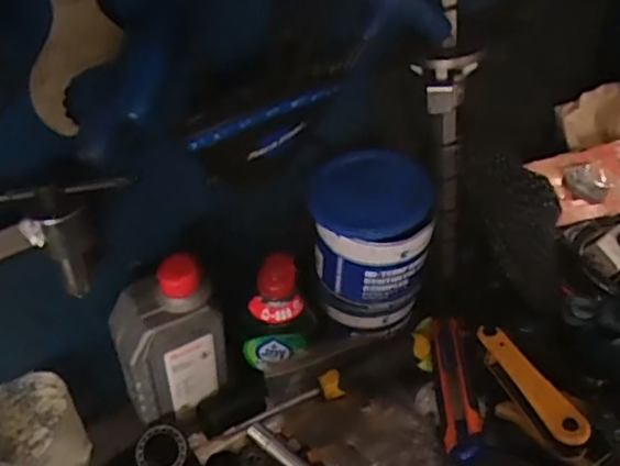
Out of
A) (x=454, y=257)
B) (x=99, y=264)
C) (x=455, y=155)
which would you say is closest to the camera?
(x=99, y=264)

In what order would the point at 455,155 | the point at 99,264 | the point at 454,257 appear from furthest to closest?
1. the point at 454,257
2. the point at 455,155
3. the point at 99,264

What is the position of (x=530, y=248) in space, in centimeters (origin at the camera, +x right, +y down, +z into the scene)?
(19.4, 1.4, 57.4)

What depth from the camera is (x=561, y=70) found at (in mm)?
724

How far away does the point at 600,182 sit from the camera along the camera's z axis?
0.687 m

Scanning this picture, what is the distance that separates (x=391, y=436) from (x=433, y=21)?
1.146ft

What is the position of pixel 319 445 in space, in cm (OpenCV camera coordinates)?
(0.8, 18.7, 57.4)

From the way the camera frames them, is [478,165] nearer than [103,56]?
No

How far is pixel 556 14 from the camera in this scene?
67.1 cm

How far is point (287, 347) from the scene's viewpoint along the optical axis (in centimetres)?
57.2

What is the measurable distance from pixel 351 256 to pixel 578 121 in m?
0.360

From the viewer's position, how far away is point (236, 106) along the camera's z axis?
43.0 centimetres

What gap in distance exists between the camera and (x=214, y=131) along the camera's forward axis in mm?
436

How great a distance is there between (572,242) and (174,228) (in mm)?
416

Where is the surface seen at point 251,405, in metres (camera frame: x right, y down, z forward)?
(-0.052, 0.152, 0.575)

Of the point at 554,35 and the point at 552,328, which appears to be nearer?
the point at 552,328

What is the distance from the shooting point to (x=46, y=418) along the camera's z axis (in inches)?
21.58

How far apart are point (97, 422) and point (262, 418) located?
0.150 metres

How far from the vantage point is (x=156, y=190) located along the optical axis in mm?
498

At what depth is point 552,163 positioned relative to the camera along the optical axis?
2.291 ft

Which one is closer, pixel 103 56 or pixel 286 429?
pixel 103 56

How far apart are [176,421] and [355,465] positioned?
0.529ft

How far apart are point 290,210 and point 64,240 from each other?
194 mm
